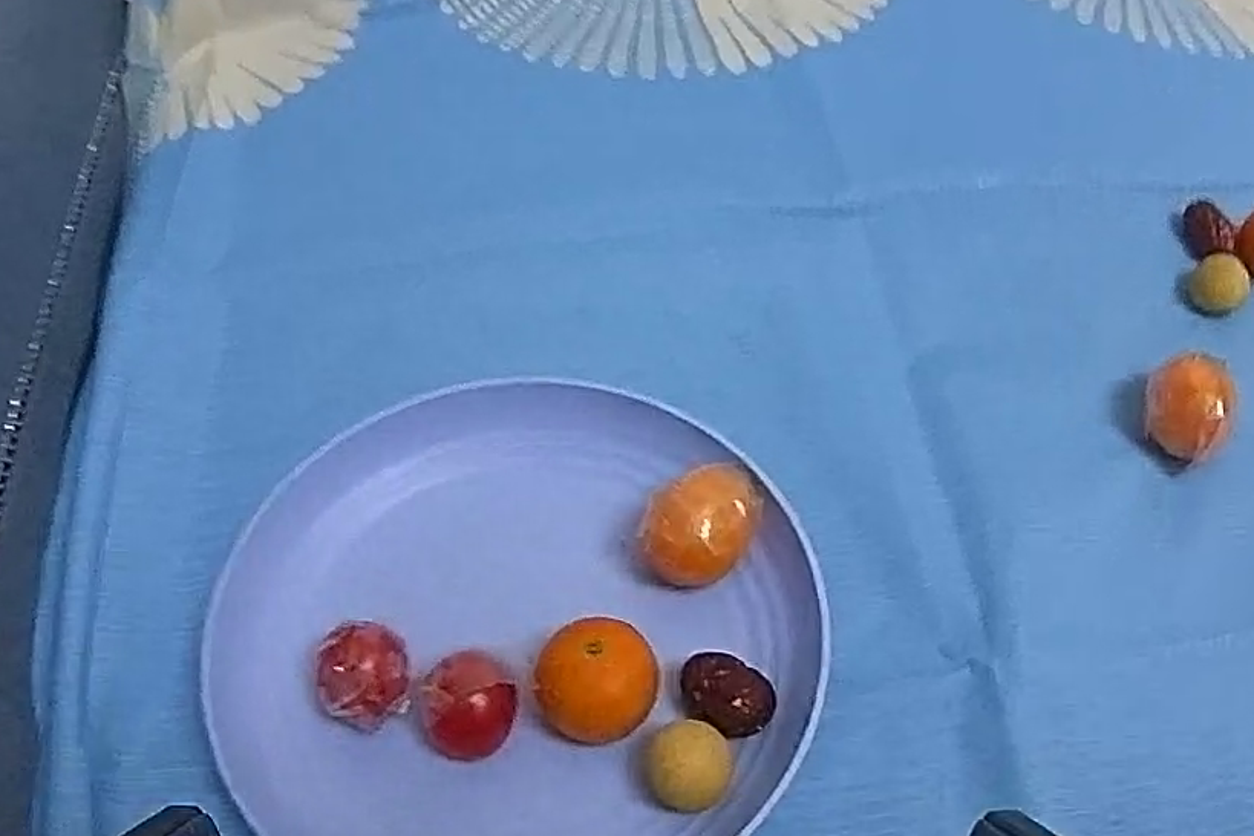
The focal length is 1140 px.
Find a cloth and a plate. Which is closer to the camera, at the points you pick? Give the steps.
Cloth: at (942, 256), depth: about 46.1 cm
Plate: at (328, 501), depth: about 39.7 cm
Compare the depths: 39.7 < 46.1
Closer: plate
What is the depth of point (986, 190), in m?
0.479
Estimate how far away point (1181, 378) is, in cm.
38.4
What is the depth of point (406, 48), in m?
0.566
